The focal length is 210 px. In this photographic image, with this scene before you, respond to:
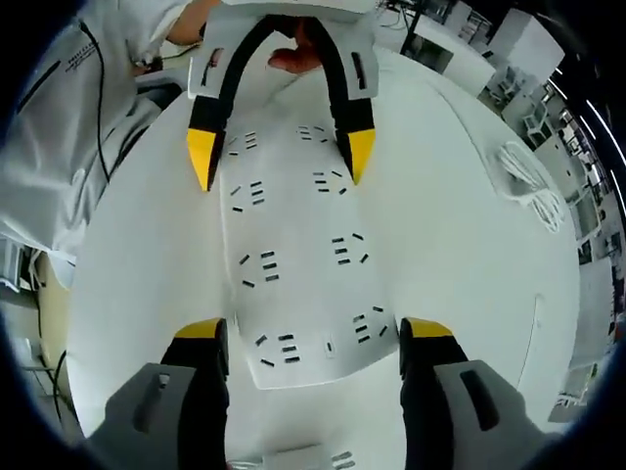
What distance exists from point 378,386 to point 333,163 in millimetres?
166

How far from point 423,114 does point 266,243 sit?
266 millimetres

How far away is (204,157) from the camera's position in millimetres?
117

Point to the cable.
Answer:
(528,190)

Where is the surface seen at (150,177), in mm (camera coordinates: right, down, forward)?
(-156, -53, 146)

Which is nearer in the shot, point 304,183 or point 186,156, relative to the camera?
point 304,183

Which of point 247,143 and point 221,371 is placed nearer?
point 221,371

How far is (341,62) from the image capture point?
9.7cm

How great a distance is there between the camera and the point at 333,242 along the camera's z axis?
0.381 ft

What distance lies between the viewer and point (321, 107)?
19.4cm

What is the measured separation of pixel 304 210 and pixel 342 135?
2.38 inches

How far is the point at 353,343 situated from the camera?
98 millimetres

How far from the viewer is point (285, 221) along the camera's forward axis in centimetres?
11.7

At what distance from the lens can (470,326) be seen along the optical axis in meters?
0.136

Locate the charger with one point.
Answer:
[298,458]

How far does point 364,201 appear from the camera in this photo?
16.1 cm

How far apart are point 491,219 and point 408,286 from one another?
0.154 m

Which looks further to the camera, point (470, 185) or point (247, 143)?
point (470, 185)

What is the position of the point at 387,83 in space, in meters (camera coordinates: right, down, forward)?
(0.110, -0.223, 0.236)
